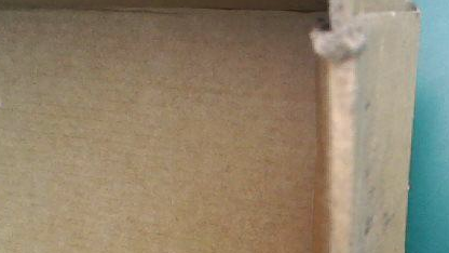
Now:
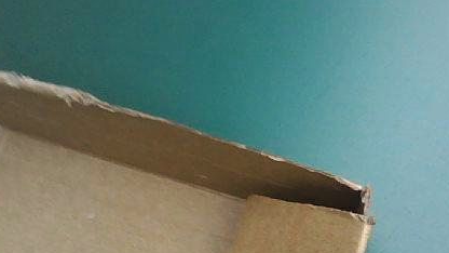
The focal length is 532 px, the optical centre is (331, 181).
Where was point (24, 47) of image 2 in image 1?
out of view
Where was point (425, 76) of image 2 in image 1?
out of view
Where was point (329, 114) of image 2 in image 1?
out of view
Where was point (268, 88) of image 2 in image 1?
out of view
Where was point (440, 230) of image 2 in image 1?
out of view
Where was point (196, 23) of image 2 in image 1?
out of view
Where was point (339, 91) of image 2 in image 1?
out of view
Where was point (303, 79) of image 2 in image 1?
out of view
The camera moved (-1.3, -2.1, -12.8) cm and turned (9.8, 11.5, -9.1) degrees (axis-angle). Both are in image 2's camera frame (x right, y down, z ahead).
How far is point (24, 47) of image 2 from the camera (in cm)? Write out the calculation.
In image 1: out of view, so can't triangulate
Depth ≈ 40.8 cm
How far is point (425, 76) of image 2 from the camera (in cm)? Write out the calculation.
In image 1: out of view, so can't triangulate
Depth ≈ 39.3 cm
